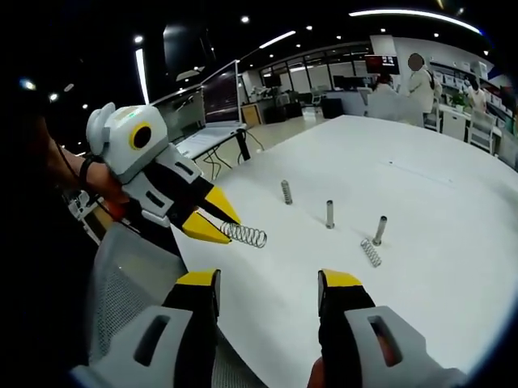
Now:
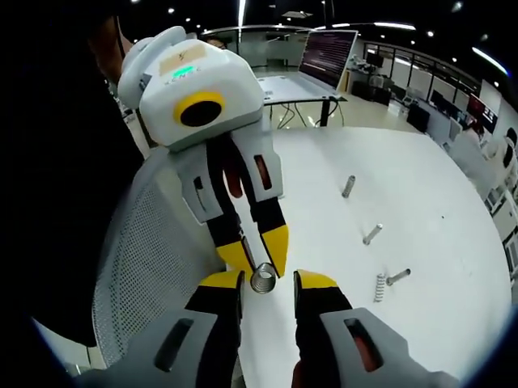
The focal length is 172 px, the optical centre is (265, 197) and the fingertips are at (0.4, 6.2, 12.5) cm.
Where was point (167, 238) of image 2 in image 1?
[136, 303]
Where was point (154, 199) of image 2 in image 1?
[117, 278]
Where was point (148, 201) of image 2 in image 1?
[113, 281]
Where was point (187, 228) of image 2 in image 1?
[148, 290]
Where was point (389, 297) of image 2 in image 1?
[385, 254]
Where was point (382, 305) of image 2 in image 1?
[384, 264]
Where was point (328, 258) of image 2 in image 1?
[300, 258]
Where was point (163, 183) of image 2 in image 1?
[121, 261]
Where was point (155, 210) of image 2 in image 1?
[120, 285]
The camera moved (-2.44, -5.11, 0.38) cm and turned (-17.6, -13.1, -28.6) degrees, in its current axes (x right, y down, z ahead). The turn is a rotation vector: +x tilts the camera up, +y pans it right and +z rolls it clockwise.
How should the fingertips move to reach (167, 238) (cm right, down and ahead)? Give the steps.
In image 1: (136, 303)
Lens distortion: too large to triangulate
Estimated depth ≈ 23.4 cm
Right of the camera ≈ -15.5 cm
Down from the camera ≈ 6.4 cm
Offset = (right, down, depth) - fingertips = (-15.5, 6.4, 23.4) - (0.4, 6.2, 12.5) = (-15.9, 0.2, 10.9) cm
If I closed now, would that point be between the fingertips? no
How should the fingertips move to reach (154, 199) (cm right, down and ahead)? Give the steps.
In image 1: (117, 278)
Lens distortion: noticeable, but triangulation still works here
Without the rotation = (117, 278) rotated by (17.6, 13.1, 28.6) degrees = (173, 159)
Shift in y = 159 - 199 = -40 px
Pixels from centre = 159 - 197 = -38 px
Depth = (focal length * move down - pixels from centre * move ahead) / shift = (172 * (-5.11) - (-38) * 0.38) / (-40) = (-878.92 - (-14.44)) / (-40) = -864.48 / (-40) = 21.6 cm
Right of the camera ≈ -16.5 cm
Down from the camera ≈ 0.3 cm
Offset = (right, down, depth) - fingertips = (-16.5, 0.3, 21.6) - (0.4, 6.2, 12.5) = (-16.9, -5.9, 9.1) cm
If I closed now, would that point be between the fingertips? no
